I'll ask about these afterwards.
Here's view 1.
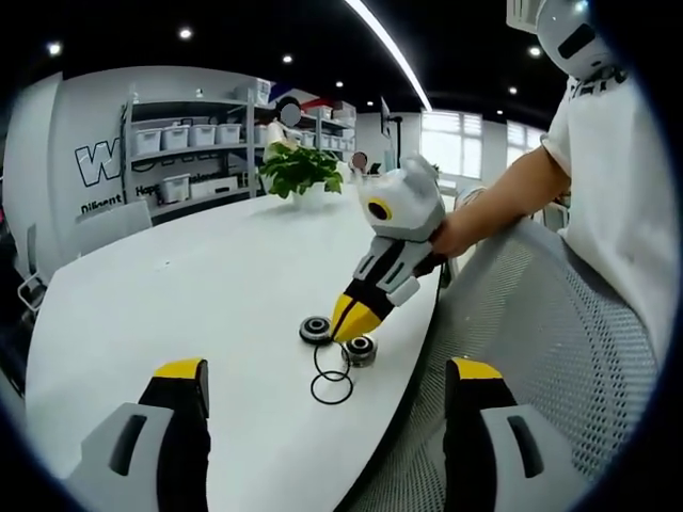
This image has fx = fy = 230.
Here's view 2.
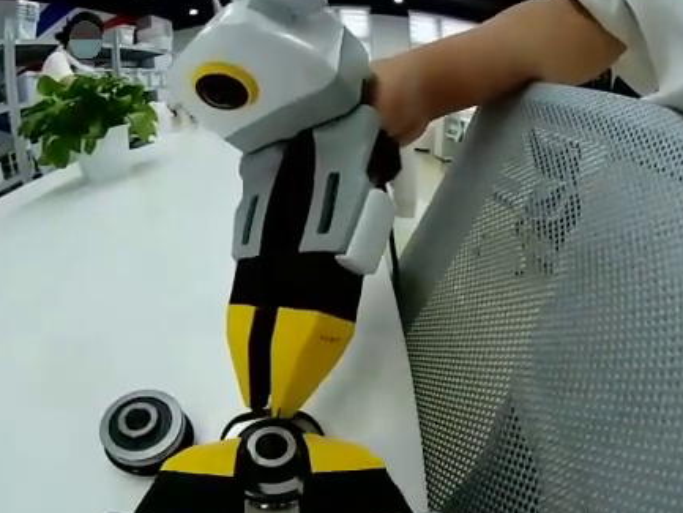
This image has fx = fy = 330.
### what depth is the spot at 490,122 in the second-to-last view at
Around 12.5 feet.

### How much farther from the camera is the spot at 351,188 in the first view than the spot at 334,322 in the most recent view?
5.3 feet.

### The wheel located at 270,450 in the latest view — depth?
Around 0.4 feet.

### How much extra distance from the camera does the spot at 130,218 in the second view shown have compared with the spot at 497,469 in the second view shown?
Around 0.9 feet.

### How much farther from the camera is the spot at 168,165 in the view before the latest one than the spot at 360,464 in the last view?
6.0 feet.

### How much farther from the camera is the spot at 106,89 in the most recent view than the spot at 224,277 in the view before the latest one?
0.5 feet.

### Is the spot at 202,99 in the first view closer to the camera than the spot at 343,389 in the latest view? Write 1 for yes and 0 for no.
0

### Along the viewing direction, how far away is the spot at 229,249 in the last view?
Around 1.0 feet.

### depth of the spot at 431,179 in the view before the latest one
Around 0.6 feet.

